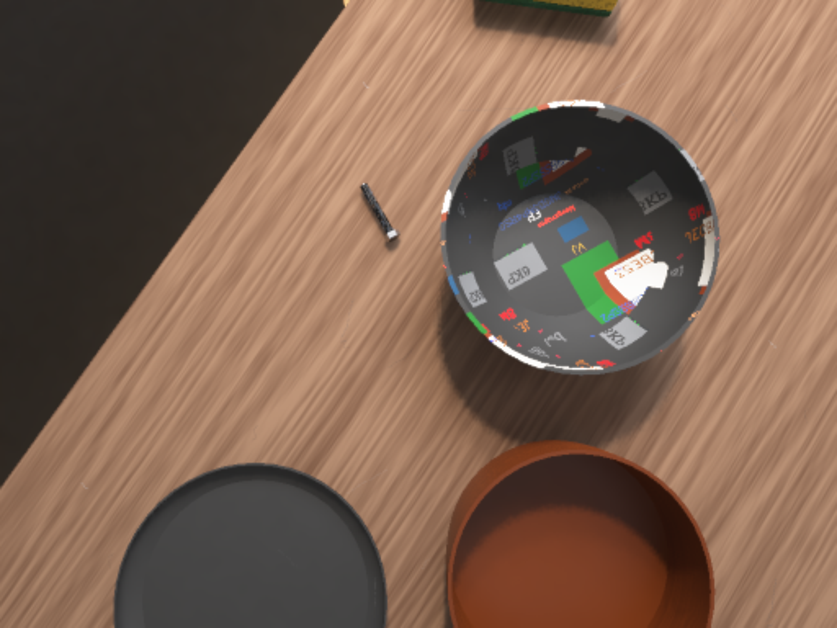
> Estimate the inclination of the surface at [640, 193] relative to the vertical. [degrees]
40 degrees
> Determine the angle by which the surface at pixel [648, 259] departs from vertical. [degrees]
44 degrees
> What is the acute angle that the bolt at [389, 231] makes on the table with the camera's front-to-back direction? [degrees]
29 degrees
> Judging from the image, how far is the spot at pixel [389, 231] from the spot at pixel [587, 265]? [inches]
5in
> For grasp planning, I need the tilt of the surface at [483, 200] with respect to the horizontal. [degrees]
48 degrees
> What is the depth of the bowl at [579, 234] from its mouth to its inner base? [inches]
2in
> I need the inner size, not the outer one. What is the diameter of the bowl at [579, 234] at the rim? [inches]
6in
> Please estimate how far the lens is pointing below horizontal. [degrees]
85 degrees
